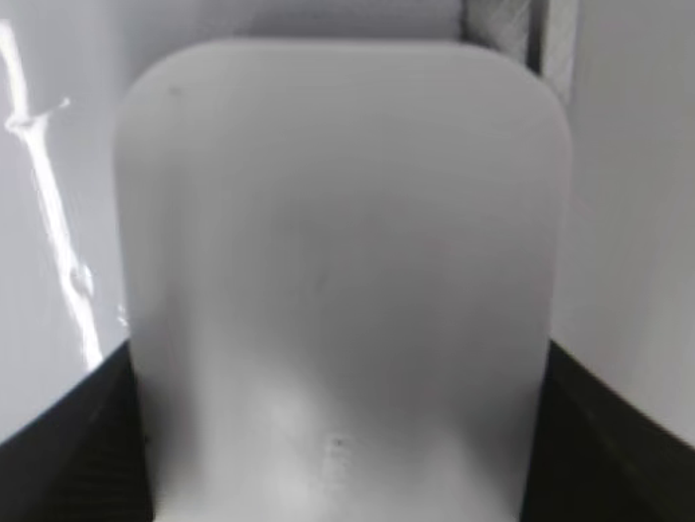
depth reading for the surface at <137, 28> (centimeters):
11.5
the eraser at <338, 242> z-depth (centimeters):
9.2
depth at the surface at <271, 515> (centimeters):
10.7
the surface at <297, 322> z distance from camera (centimeters):
9.7
distance from camera to the surface at <432, 395> (centimeters):
10.0
which nearer the surface at <67, 184> or the surface at <228, 125>:
surface at <228, 125>
the surface at <125, 463> depth (from camera) (centimeters):
9.2
real distance the eraser at <338, 242> to the surface at <137, 28> (centimeters):
5.7
